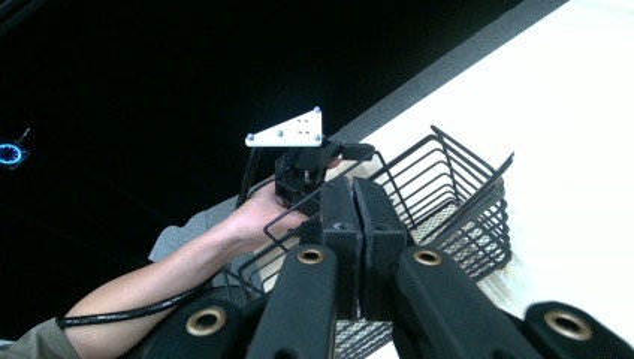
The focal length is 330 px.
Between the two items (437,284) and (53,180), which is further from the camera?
(53,180)

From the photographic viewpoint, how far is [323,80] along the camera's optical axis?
1155 mm

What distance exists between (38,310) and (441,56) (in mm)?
1721

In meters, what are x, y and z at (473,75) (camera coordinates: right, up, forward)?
(0.227, 0.150, 0.468)

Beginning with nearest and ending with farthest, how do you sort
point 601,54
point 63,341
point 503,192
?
point 503,192 < point 63,341 < point 601,54

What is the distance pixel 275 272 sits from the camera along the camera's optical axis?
0.414 meters

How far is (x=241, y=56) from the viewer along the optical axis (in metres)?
0.996

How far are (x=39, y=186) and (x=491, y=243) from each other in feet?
4.215

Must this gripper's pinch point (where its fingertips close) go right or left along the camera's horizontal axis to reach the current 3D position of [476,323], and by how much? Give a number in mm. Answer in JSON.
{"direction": "right", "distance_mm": 17}

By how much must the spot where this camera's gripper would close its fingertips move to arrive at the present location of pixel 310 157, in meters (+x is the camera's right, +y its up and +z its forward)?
(-0.015, 0.029, 0.227)

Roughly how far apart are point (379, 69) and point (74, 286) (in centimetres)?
134.6

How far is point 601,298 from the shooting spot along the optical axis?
0.845ft

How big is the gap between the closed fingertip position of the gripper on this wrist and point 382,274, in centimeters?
3.8

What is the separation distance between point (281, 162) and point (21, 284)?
1155 millimetres

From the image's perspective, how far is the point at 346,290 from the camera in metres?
0.081

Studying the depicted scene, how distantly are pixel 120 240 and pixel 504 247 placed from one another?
4.510ft

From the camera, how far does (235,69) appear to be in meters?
1.021

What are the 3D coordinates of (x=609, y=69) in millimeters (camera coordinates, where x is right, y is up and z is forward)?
(340, 127, 375)

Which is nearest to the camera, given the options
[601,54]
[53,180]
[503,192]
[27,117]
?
[503,192]

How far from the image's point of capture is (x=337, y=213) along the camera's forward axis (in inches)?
3.45

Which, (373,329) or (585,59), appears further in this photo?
(585,59)

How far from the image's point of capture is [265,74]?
41.98 inches

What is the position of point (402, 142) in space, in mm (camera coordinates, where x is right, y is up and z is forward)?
(120, 51, 454)

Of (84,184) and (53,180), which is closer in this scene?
(53,180)

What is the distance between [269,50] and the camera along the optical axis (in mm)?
1013

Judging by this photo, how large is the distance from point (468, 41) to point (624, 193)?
123.8 centimetres

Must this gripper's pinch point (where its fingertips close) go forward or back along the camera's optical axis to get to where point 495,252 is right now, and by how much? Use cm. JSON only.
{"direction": "forward", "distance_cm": 19.2}
